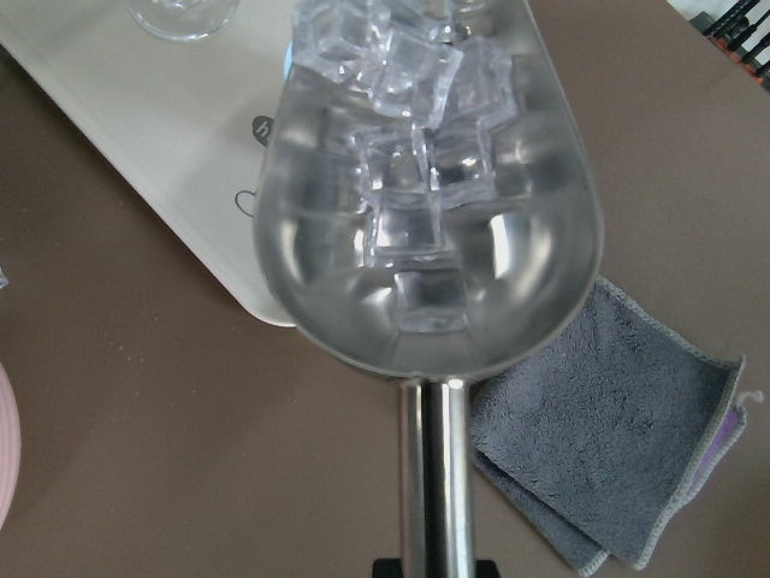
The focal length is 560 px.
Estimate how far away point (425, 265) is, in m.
0.15
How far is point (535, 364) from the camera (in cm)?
30.7
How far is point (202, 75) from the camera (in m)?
0.34
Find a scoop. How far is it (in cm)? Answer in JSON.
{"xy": [480, 277], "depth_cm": 14.7}
